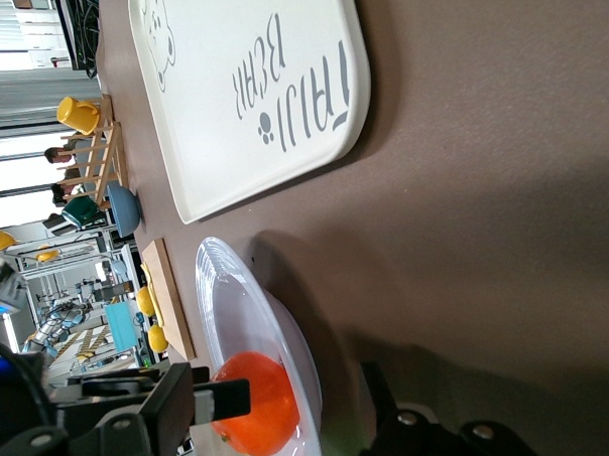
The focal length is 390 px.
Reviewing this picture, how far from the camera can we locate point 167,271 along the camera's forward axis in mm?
737

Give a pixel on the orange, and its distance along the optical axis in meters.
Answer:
(262,404), 0.240 meters

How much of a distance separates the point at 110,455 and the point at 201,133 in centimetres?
30.2

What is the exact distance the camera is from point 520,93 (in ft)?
0.35

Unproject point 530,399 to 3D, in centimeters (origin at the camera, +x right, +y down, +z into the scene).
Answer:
(7.4, 5.6, 12.6)

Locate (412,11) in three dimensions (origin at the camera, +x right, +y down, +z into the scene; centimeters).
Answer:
(3.7, -7.3, 13.2)

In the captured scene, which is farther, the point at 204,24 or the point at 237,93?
the point at 204,24

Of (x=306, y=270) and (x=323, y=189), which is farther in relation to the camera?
(x=306, y=270)

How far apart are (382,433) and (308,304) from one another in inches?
5.92

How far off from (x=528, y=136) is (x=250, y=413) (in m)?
0.21

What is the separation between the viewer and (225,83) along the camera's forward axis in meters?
0.28

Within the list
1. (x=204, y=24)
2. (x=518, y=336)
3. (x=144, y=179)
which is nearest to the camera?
(x=518, y=336)

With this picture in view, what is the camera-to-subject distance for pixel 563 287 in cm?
10.9

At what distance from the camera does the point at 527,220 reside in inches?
4.48

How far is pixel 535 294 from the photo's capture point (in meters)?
0.12

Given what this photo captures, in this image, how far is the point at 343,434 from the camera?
252mm

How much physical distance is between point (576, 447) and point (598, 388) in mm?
24

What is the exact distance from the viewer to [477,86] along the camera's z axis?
11.8 centimetres
